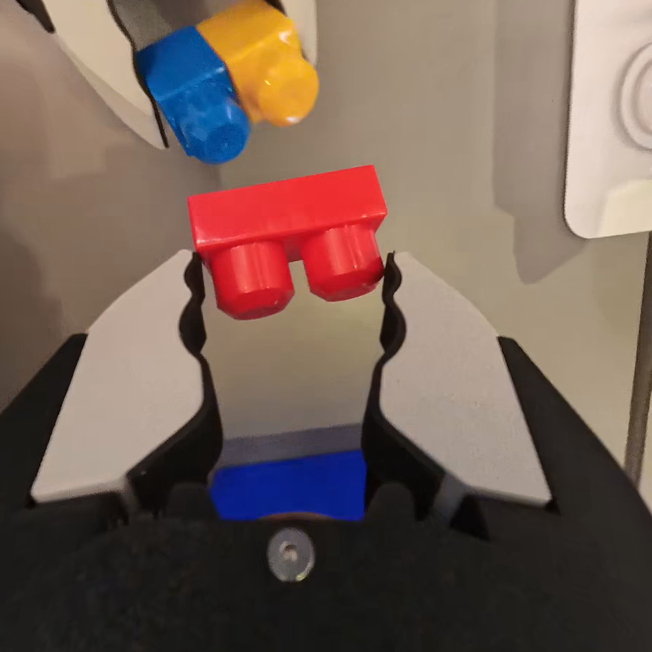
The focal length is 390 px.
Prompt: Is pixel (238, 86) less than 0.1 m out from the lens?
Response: no

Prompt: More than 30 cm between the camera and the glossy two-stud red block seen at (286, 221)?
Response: no

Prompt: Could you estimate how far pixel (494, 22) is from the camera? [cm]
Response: 28.1 cm

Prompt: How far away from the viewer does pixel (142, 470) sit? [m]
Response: 0.063 m

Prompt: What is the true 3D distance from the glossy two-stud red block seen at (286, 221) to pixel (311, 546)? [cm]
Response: 9.1 cm

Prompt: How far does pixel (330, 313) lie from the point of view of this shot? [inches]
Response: 12.7 in

